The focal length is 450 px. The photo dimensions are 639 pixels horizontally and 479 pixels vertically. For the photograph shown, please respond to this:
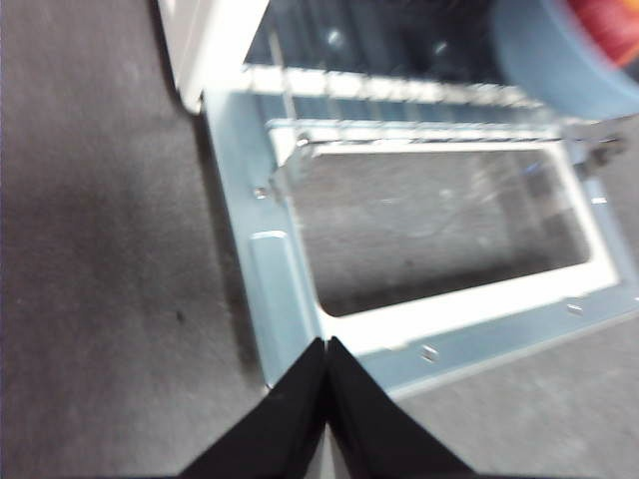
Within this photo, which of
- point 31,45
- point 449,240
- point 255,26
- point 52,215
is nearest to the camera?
point 255,26

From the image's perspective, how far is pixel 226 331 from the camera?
0.756 feet

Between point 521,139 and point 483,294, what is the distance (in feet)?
0.448

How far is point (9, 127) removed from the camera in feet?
0.714

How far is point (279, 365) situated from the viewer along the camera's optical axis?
0.633 ft

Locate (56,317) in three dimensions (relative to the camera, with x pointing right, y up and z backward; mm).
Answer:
(-119, -34, -200)

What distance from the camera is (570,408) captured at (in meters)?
0.317

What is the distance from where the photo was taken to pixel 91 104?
0.784 feet

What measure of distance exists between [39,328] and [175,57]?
0.139 m

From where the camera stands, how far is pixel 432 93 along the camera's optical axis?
293 millimetres

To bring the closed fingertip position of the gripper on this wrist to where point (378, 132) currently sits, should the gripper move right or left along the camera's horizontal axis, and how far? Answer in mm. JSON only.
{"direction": "right", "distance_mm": 29}

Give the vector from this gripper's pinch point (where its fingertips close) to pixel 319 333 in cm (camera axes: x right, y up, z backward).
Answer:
(-0.5, -1.3, -8.4)

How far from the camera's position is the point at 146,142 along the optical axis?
0.805ft

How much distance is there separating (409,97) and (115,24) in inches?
7.03

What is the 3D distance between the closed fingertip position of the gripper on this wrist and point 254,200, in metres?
0.110

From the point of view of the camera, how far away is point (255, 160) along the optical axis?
223mm

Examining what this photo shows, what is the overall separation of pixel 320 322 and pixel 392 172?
0.479ft

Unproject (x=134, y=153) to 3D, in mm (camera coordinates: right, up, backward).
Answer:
(-102, 46, -240)

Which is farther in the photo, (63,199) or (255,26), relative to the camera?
(63,199)

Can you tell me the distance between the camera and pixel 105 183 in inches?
9.00

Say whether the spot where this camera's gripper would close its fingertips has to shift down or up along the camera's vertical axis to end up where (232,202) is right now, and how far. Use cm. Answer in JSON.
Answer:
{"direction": "up", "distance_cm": 4.7}

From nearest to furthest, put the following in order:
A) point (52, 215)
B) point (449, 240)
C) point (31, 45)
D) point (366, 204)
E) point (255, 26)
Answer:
point (255, 26), point (52, 215), point (31, 45), point (366, 204), point (449, 240)

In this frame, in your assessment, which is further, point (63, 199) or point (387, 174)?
point (387, 174)

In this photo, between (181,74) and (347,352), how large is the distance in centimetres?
17.1

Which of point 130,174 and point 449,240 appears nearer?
point 130,174

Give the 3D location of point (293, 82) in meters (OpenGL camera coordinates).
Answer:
(-0.018, 0.086, -0.246)

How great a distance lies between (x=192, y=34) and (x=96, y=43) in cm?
9.1
